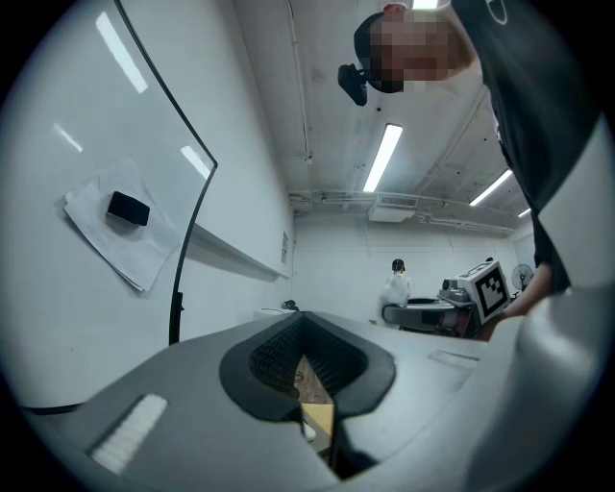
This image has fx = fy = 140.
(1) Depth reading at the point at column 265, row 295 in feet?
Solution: 6.7
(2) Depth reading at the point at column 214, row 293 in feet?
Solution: 3.2
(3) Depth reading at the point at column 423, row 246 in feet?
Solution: 10.3
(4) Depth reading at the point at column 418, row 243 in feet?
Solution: 10.5
